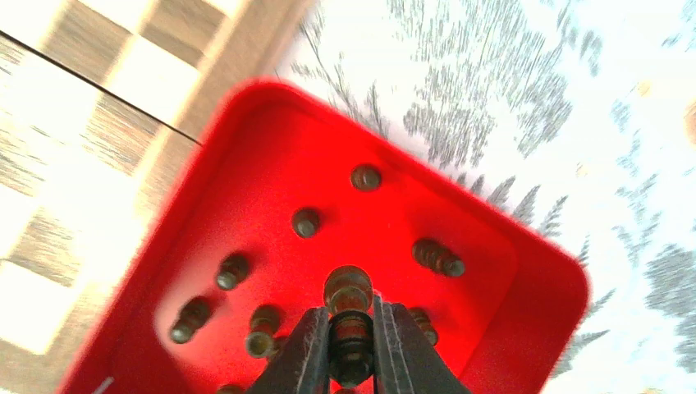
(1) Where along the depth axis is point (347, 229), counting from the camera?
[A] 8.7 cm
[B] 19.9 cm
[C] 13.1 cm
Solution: [B] 19.9 cm
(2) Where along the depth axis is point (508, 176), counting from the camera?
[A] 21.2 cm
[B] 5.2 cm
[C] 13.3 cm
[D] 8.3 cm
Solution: [A] 21.2 cm
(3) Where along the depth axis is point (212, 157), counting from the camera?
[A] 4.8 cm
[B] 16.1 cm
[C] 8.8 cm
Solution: [B] 16.1 cm
